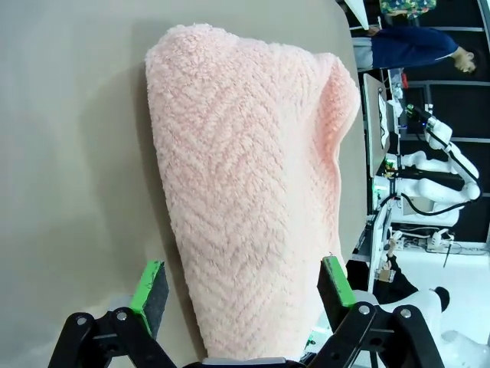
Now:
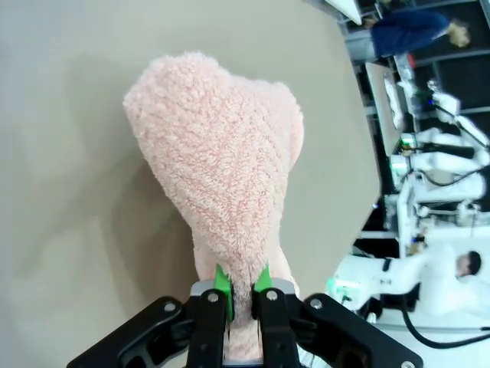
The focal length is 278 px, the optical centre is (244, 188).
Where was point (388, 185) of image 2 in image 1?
[368, 206]
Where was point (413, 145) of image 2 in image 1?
[396, 167]
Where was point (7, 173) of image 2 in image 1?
out of view
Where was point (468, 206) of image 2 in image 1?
[444, 235]
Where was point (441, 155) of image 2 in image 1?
[428, 183]
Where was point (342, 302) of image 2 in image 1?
[305, 345]
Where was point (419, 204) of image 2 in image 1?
[392, 225]
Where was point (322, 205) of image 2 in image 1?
hidden
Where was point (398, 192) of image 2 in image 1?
[375, 213]
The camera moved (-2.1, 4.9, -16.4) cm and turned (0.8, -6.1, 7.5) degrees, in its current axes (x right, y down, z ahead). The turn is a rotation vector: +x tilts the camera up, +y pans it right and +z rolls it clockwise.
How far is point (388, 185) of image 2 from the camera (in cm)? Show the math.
In image 1: (368, 206)
Lens distortion: too large to triangulate
Depth ≈ 161.0 cm
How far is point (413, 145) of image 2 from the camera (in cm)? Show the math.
In image 1: (396, 167)
Lens distortion: too large to triangulate
Depth ≈ 207.2 cm
